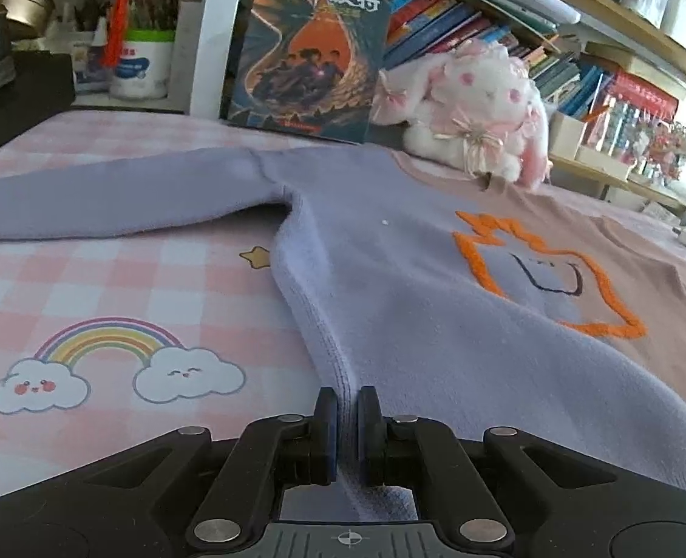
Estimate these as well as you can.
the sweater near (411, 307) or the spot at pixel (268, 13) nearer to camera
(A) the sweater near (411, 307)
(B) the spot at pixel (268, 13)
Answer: A
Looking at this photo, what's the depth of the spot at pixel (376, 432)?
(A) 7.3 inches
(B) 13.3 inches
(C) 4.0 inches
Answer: C
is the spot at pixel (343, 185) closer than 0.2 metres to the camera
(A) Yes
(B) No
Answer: B
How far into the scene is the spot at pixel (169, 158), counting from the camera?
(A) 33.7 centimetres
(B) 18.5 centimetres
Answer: A
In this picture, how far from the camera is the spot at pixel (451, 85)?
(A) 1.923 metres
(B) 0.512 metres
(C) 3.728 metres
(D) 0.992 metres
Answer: B
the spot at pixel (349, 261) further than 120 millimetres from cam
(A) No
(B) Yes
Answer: B
